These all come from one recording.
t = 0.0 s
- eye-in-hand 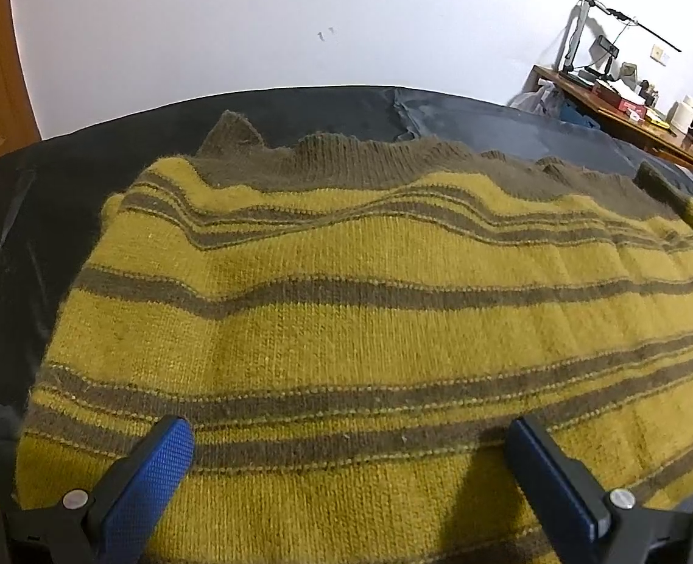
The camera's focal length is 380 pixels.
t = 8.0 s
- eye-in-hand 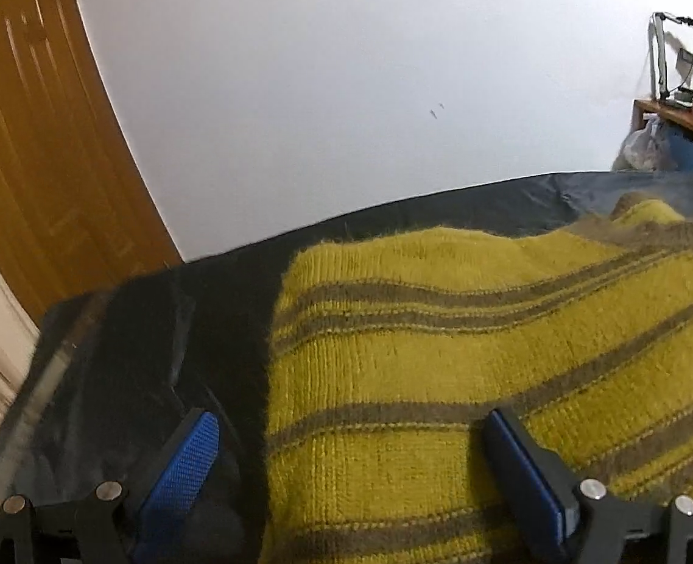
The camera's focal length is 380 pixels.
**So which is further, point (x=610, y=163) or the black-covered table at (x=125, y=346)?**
point (x=610, y=163)

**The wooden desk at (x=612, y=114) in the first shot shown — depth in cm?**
109.0 centimetres

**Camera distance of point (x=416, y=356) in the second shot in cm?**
11.8 centimetres

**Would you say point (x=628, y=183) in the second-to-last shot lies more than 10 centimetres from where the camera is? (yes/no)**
yes

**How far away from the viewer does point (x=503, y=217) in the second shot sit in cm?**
30.9 centimetres

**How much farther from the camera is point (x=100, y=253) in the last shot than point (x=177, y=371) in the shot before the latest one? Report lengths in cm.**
114.9 centimetres

